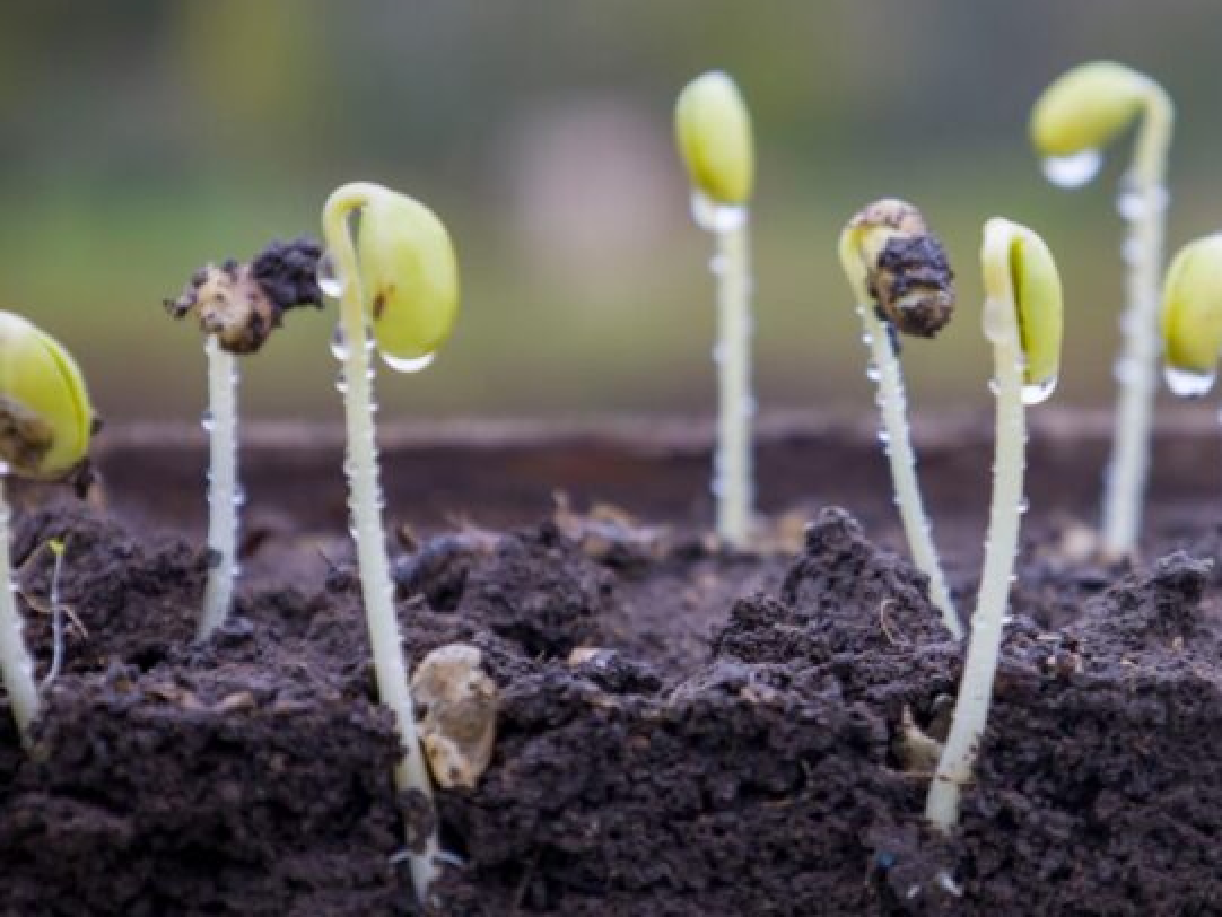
<question>Guess how far the yellow-green seed leaf near (407,274) is from the lens. (in centimeters) Round it.</question>
<answer>Approximately 25 cm</answer>
<question>I need the actual distance from the curved stem near (373,529) to the point at (1110,690), not the on-screen one. (in centimeters) Round it.</question>
<answer>Approximately 7 cm</answer>
<question>How far from the sprouting seed near (409,333) is the point at (845,699)? (in centimeters) Round it.</question>
<answer>Approximately 5 cm</answer>
<question>12 cm — is the sprouting seed near (409,333) closer than that to the camera? True or false?</question>
<answer>False</answer>
<question>I'd like the distance from the camera to the curved stem near (373,529). (in centimeters) Round it.</question>
<answer>Approximately 26 cm</answer>
<question>What depth does the camera see the point at (1110,690) at? (in centimeters) Round it.</question>
<answer>Approximately 26 cm</answer>
